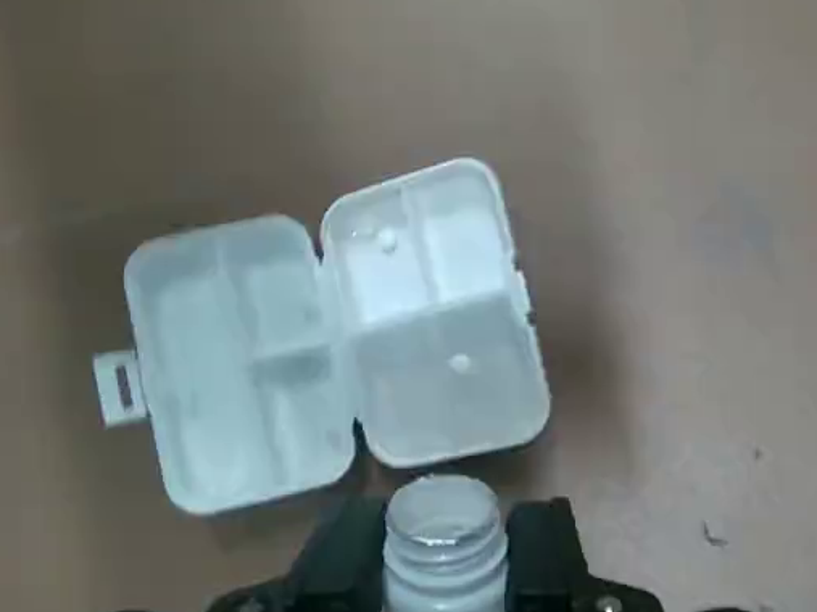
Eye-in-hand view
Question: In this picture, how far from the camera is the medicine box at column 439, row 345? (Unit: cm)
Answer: About 23.7 cm

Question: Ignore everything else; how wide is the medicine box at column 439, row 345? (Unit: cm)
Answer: About 10.5 cm

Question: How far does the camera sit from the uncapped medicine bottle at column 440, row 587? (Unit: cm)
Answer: About 11.9 cm

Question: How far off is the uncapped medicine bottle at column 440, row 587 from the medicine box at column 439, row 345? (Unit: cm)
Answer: About 12.6 cm

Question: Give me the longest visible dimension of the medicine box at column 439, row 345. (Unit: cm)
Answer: About 16.4 cm

